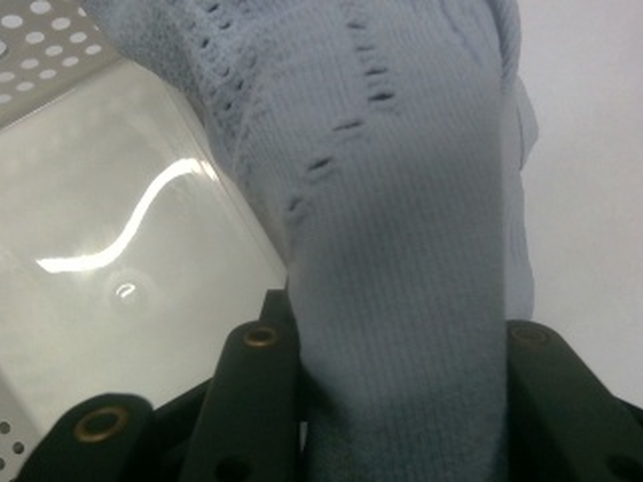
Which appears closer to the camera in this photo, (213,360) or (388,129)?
(388,129)

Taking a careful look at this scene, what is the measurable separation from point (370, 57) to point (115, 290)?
0.260 m

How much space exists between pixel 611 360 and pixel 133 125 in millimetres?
365

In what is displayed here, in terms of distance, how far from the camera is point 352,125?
0.226ft

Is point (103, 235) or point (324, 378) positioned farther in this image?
point (103, 235)

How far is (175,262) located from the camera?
0.928 ft

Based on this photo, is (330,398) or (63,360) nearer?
(330,398)

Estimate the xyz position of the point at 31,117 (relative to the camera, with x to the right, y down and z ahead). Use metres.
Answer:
(-0.180, -0.077, 0.271)

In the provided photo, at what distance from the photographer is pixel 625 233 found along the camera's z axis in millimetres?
301

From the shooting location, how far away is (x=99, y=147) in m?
0.274

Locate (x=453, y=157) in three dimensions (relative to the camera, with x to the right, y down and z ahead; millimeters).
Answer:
(21, -13, 68)

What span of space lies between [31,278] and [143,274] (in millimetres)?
70

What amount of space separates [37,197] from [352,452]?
0.283 meters

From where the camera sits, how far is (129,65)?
27.0 cm

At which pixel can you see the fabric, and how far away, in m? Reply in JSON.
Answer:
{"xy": [404, 250], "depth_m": 0.067}

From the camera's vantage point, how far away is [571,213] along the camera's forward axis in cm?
29.8

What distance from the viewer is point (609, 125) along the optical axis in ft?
0.965

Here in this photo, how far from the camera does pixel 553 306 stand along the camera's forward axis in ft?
0.993
